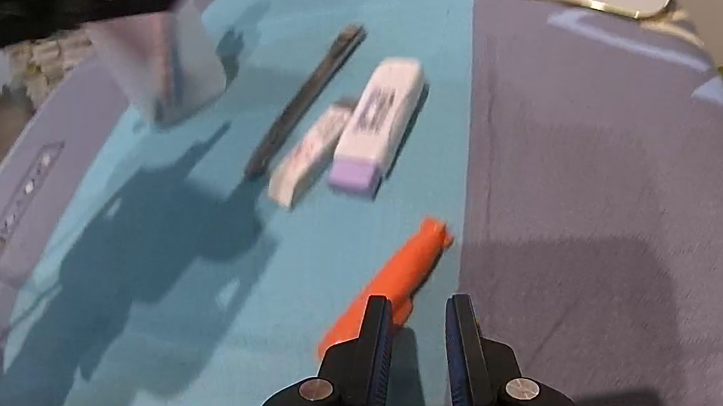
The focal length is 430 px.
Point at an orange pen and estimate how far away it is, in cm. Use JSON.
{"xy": [407, 269], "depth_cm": 14.9}
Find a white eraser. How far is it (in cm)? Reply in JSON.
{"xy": [303, 163], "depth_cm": 18.8}
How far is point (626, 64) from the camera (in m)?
0.219
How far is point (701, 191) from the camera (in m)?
0.162
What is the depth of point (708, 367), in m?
0.118
